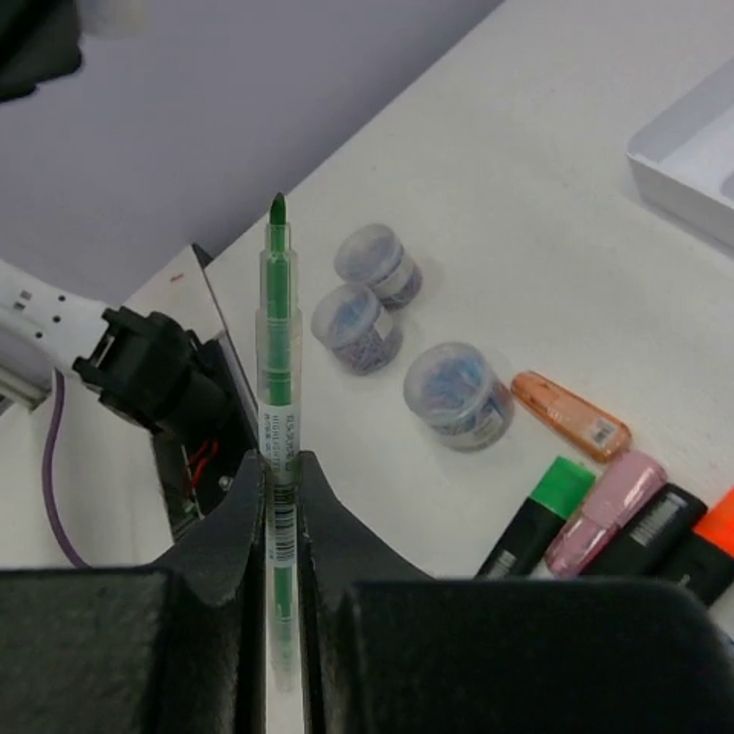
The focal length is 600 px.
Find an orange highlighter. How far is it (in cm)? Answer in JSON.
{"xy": [592, 428], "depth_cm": 36.0}
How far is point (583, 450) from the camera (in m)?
0.365
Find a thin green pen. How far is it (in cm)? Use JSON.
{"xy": [280, 317], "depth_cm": 12.8}
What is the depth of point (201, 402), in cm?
52.9
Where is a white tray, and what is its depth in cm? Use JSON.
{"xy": [698, 159], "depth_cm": 41.7}
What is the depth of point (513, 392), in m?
0.415
